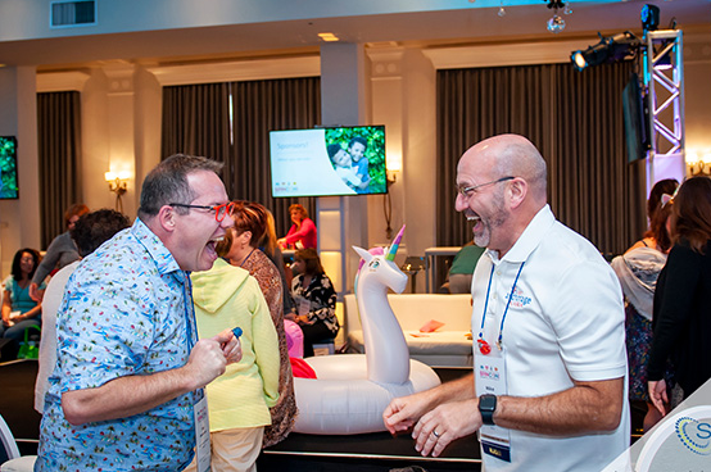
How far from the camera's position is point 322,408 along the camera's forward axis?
397 centimetres

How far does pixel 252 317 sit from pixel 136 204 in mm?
9497

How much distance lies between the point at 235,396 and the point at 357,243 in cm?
637

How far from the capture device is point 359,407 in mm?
3959

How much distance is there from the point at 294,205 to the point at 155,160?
368cm

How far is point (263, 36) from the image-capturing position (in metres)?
8.47

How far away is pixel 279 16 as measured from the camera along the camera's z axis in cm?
777

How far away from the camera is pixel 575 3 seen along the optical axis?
7296mm

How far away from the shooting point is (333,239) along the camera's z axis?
8.91m

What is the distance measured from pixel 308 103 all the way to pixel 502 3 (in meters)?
4.58

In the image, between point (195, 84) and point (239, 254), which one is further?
point (195, 84)

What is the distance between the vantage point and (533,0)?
728 cm

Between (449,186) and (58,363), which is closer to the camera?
(58,363)

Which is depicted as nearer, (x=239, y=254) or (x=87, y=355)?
(x=87, y=355)

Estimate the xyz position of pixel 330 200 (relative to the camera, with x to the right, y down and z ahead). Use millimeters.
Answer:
(-300, -423, 8906)

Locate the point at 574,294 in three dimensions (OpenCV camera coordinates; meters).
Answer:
(0.44, 0.12, 1.52)

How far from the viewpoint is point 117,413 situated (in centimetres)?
151

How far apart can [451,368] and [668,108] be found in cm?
398

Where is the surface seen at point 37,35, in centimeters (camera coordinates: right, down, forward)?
(-355, -224, 824)

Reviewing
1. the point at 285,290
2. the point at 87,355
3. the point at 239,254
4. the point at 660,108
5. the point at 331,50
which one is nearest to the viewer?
the point at 87,355

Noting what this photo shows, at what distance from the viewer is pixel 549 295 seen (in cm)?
154

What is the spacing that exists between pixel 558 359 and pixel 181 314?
84 centimetres

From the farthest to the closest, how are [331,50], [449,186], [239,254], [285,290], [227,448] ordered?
1. [449,186]
2. [331,50]
3. [285,290]
4. [239,254]
5. [227,448]
